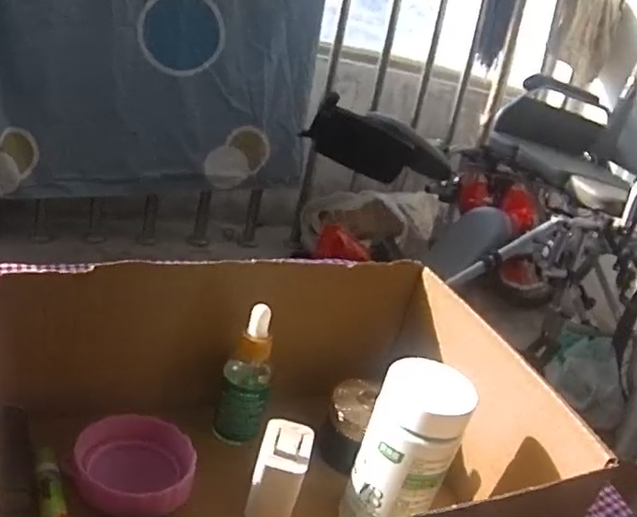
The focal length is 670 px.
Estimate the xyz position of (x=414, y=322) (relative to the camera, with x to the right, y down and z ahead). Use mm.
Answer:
(67, 43, 461)

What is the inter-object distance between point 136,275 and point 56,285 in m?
0.046

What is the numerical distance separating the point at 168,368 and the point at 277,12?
1.300 m

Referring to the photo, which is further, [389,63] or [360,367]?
[389,63]

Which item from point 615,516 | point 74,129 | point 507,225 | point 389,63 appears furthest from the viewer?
point 389,63

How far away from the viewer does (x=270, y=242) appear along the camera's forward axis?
5.996 feet

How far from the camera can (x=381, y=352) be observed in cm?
47.3

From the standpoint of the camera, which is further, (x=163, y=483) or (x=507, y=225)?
(x=507, y=225)

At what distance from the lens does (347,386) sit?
41.9cm

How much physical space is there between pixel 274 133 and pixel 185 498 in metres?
1.390

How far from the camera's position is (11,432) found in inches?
13.53

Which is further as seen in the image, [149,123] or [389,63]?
[389,63]

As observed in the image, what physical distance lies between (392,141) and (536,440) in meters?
0.963

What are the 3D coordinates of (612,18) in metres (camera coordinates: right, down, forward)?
(0.927, -0.764, 1.851)

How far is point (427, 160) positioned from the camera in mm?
1314

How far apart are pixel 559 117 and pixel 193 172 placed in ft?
3.010

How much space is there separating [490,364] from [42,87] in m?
1.296

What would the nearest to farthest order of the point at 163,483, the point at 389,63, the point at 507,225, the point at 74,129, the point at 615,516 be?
the point at 163,483 → the point at 615,516 → the point at 507,225 → the point at 74,129 → the point at 389,63

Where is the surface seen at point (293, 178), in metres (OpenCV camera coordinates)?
(-0.061, -0.209, 1.737)

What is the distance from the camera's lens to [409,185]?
1923 millimetres

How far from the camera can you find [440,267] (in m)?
1.194

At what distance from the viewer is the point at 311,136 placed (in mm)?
1305

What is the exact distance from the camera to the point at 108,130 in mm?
1490
